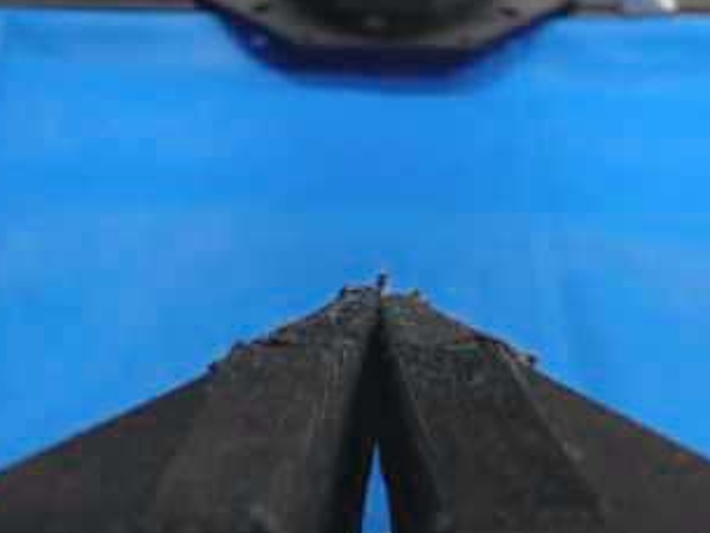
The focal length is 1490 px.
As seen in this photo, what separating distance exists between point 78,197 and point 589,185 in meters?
0.230

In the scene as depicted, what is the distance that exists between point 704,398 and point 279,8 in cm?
33.1

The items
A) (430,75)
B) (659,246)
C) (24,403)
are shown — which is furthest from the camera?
(430,75)

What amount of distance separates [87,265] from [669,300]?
241 millimetres

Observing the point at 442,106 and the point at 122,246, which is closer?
the point at 122,246

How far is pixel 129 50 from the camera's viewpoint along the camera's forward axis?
0.767 metres

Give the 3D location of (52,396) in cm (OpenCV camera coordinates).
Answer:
(-11.2, 4.8, 55.2)

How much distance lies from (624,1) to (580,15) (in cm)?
2.8

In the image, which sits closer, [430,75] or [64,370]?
[64,370]

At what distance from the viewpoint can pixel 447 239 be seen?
64.0cm

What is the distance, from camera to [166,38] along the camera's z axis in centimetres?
77.6

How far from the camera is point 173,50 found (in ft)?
2.518

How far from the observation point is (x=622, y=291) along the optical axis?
0.612 meters

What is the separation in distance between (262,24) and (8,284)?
0.224m

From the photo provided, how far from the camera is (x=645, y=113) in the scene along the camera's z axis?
72.7 centimetres

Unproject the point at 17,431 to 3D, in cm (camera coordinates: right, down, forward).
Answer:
(-12.2, 5.9, 53.5)

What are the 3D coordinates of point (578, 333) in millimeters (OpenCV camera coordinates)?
(88, 26, 588)

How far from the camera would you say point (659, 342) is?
1.920 feet

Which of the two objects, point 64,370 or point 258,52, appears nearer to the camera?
point 64,370

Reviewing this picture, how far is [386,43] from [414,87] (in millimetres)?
27

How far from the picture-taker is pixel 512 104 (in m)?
0.732

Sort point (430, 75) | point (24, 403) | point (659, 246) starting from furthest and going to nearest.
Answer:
1. point (430, 75)
2. point (659, 246)
3. point (24, 403)

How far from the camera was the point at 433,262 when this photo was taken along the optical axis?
0.627 m
